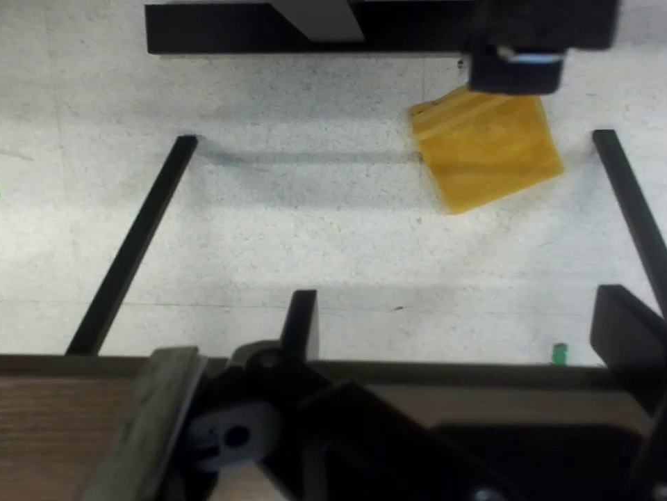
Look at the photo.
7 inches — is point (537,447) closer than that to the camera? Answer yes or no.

Yes

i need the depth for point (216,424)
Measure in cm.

11.1 centimeters

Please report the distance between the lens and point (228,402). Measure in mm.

112 millimeters

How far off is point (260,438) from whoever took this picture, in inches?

4.6 inches

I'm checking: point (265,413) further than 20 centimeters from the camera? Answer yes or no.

No

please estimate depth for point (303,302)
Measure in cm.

14.8 centimeters

